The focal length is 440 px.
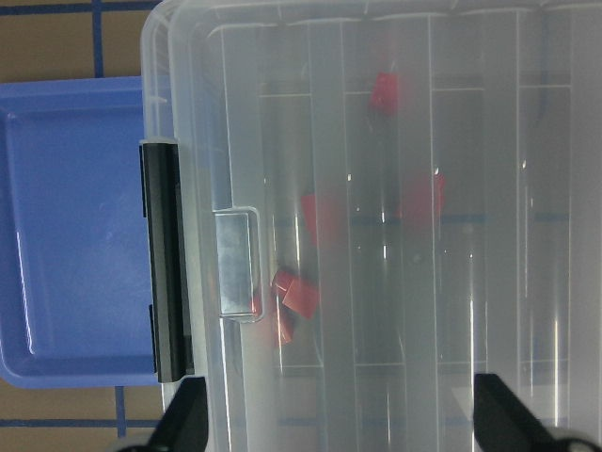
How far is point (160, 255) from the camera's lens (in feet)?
1.01

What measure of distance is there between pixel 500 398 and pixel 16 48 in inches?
22.28

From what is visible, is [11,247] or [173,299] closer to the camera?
[173,299]

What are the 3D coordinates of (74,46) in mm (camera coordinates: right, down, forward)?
(-249, -197, 474)

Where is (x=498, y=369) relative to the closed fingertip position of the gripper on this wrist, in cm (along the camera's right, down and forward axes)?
(11.6, 3.6, 12.8)

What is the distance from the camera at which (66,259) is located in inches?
19.46

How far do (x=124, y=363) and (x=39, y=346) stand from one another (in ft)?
0.34

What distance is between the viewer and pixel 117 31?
0.47m

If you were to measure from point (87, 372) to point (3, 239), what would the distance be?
0.17 m

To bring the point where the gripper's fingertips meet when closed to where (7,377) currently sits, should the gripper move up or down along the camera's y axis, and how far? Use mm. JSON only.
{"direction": "down", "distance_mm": 107}

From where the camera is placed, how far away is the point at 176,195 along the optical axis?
12.22 inches

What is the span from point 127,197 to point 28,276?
0.485 ft

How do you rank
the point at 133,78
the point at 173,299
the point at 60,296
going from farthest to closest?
the point at 60,296
the point at 133,78
the point at 173,299

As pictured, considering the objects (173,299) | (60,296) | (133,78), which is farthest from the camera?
(60,296)

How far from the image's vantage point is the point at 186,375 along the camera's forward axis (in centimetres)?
32.0

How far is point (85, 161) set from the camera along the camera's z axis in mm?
484

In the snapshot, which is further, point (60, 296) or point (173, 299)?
point (60, 296)

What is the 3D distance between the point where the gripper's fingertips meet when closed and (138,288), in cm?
39.0

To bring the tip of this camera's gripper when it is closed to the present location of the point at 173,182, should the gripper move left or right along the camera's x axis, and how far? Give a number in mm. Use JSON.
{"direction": "left", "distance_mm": 104}

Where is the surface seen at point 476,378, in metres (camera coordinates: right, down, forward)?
(0.056, 0.049, 0.142)

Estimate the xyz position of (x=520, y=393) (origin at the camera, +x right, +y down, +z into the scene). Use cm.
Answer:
(14.5, 11.0, 29.0)

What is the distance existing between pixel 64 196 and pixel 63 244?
5.4cm

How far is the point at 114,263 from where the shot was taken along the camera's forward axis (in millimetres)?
494

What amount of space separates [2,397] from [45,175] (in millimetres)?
270

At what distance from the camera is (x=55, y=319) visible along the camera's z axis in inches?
19.72

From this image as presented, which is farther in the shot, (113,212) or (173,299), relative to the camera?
(113,212)

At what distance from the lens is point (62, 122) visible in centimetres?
48.0
